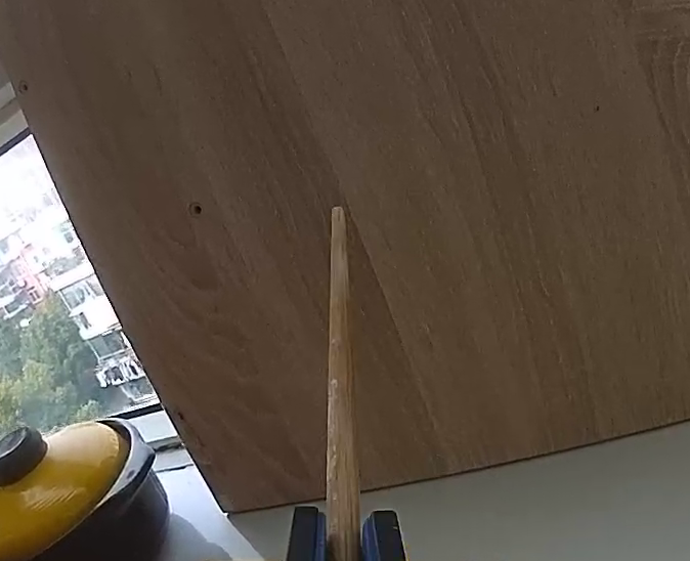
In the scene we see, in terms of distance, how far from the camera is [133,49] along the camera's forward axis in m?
0.327

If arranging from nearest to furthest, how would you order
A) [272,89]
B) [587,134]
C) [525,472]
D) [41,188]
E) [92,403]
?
[587,134]
[272,89]
[525,472]
[41,188]
[92,403]

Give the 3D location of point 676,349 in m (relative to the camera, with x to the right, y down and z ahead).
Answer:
(0.184, 0.034, 0.314)

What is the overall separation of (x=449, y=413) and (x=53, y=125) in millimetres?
300

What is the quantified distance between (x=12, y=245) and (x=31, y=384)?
16.4cm

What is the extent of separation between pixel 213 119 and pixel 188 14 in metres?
0.061

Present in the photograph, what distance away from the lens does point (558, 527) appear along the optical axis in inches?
11.86

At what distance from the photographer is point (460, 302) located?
1.100 ft

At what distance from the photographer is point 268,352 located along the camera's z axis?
0.374 meters

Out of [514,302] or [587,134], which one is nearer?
[587,134]

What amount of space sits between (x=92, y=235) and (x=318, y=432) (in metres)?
0.190

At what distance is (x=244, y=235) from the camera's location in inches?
13.81

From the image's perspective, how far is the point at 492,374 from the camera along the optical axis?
0.345 metres

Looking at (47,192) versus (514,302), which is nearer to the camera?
(514,302)

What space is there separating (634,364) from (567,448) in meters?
0.067

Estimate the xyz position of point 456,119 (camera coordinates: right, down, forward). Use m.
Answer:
(0.055, -0.081, 0.304)

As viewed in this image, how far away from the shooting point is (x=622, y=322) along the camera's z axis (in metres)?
0.317

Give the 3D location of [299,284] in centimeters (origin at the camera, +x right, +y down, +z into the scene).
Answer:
(-2.5, 0.2, 35.3)

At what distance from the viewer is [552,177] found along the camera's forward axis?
301mm

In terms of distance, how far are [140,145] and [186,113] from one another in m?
0.036

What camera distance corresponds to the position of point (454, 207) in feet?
1.046

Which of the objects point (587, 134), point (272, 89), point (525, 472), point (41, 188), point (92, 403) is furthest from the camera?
point (92, 403)
